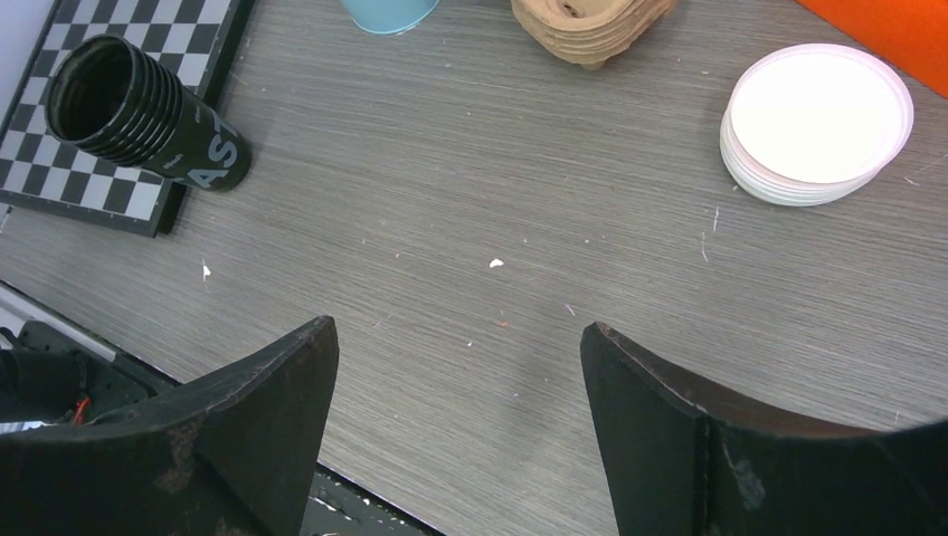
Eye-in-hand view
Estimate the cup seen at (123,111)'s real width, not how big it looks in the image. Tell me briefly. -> The cup seen at (123,111) is roughly 0.080 m across.
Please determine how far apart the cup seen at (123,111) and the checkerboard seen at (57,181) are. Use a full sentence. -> distance from the cup seen at (123,111) to the checkerboard seen at (57,181) is roughly 0.264 m
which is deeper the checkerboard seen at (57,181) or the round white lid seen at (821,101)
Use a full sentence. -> Comparing how far the checkerboard seen at (57,181) and the round white lid seen at (821,101) are from the camera, the farther is the checkerboard.
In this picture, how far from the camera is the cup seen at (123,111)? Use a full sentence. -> The cup seen at (123,111) has a depth from the camera of 0.344 m.
